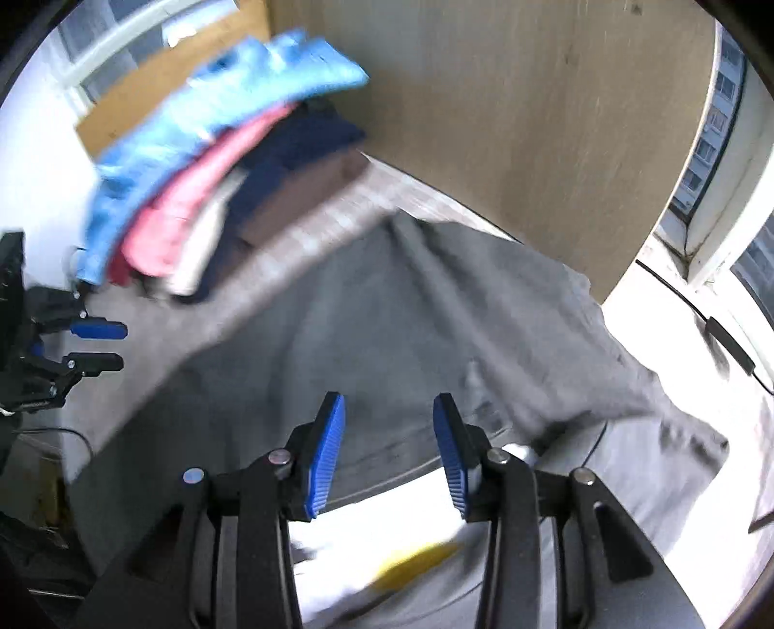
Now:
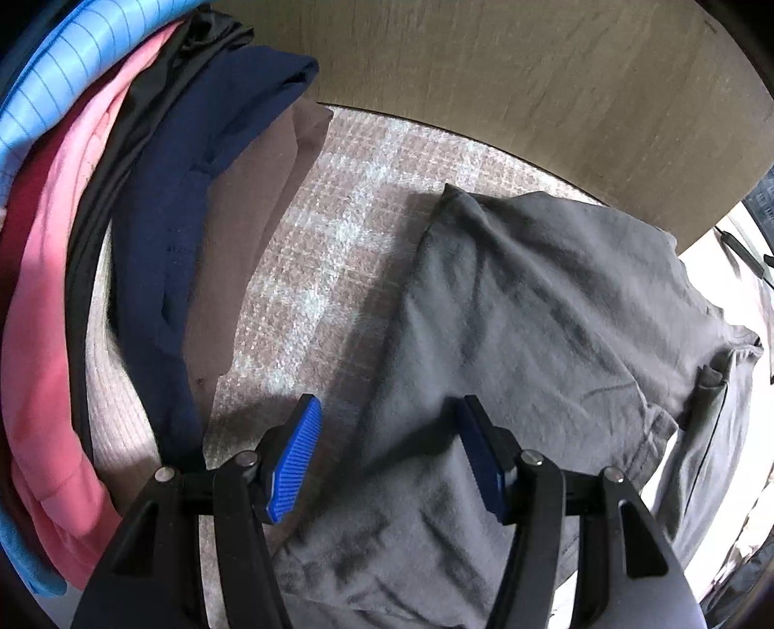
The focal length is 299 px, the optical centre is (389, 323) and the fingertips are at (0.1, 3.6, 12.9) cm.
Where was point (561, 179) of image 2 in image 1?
[490, 222]
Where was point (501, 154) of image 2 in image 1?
[457, 204]
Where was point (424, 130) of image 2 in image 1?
[419, 184]
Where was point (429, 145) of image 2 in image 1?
[415, 192]
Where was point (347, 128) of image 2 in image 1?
[375, 174]
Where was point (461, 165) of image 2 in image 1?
[424, 205]
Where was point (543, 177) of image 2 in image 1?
[476, 219]
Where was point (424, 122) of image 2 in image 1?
[421, 179]
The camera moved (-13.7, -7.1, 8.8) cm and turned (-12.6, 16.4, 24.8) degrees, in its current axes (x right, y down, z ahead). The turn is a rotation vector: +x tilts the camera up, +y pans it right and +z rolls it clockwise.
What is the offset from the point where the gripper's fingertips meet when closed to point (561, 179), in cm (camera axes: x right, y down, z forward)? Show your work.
Match in image 1: (490, 222)
Lens distortion: too large to triangulate
Depth by eye ≈ 14.4 cm
Right of the camera ≈ 10.5 cm
Down from the camera ≈ -8.8 cm
From the fingertips = (right, down, depth) - fingertips = (10.5, -8.8, 14.4) - (0.1, 3.6, 12.9) = (10.4, -12.4, 1.5) cm
Between the fingers? no
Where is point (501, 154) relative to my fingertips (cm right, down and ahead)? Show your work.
Match in image 1: (457, 204)
Lens distortion: too large to triangulate
Depth by eye ≈ 14.3 cm
Right of the camera ≈ 6.5 cm
Down from the camera ≈ -9.8 cm
From the fingertips = (right, down, depth) - fingertips = (6.5, -9.8, 14.3) - (0.1, 3.6, 12.9) = (6.4, -13.4, 1.4) cm
Between the fingers? no
